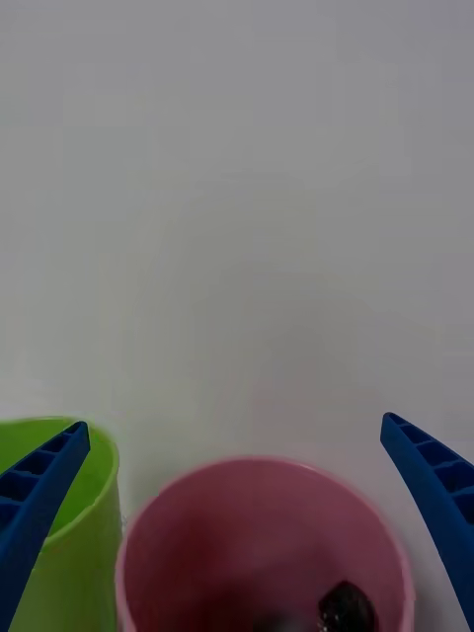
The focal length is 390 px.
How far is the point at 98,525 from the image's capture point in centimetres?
26.7

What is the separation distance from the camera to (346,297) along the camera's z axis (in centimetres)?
25.9

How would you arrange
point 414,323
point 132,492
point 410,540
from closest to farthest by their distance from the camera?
point 414,323
point 410,540
point 132,492

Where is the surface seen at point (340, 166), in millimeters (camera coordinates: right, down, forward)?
(67, -96, 242)

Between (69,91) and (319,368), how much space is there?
342 mm

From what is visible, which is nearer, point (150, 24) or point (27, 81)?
point (150, 24)

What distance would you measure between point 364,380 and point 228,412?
130 mm

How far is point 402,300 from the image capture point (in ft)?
0.78

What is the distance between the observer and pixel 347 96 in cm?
23.3

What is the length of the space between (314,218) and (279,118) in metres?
0.07

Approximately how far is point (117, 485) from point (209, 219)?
218 millimetres

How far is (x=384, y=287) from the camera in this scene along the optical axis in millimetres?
243

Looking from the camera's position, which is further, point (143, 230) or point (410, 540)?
point (143, 230)

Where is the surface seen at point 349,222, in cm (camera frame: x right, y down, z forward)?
(7.4, -6.1, 24.7)

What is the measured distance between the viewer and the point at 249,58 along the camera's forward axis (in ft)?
0.86

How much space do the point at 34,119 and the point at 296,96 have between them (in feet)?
0.98

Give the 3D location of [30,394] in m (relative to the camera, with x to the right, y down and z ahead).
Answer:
(-0.284, 0.106, 0.540)

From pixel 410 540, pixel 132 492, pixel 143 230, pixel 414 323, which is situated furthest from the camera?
pixel 132 492

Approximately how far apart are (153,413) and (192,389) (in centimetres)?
6.9

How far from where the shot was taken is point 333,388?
28.1cm

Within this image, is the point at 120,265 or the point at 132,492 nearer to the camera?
the point at 120,265

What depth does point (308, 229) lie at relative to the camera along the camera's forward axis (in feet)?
0.86

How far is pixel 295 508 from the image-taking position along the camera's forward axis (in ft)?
0.97
